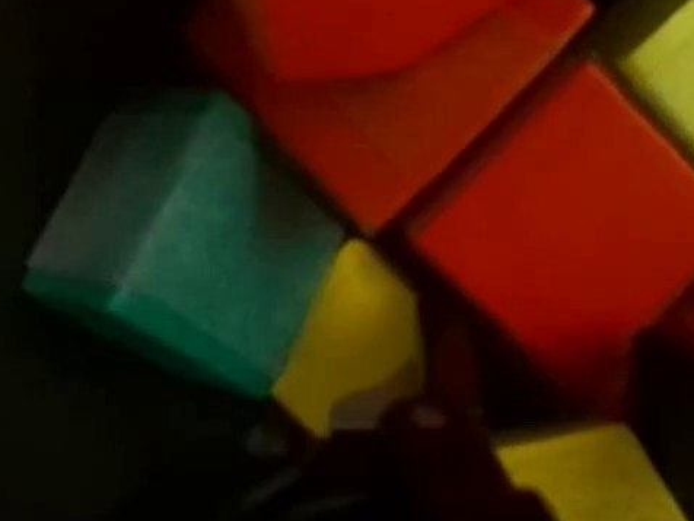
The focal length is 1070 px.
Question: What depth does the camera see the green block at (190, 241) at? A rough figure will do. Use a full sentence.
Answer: Looking through the camera, the green block at (190, 241) is about 15 cm away.

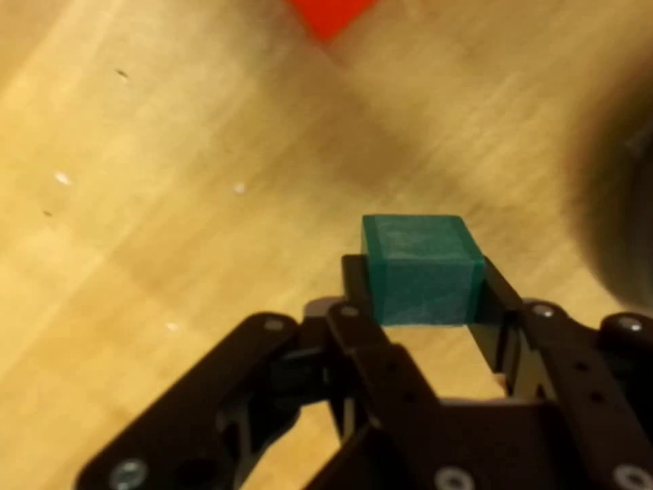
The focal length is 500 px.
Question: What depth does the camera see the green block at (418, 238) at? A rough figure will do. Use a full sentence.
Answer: Looking through the camera, the green block at (418, 238) is about 16 cm away.

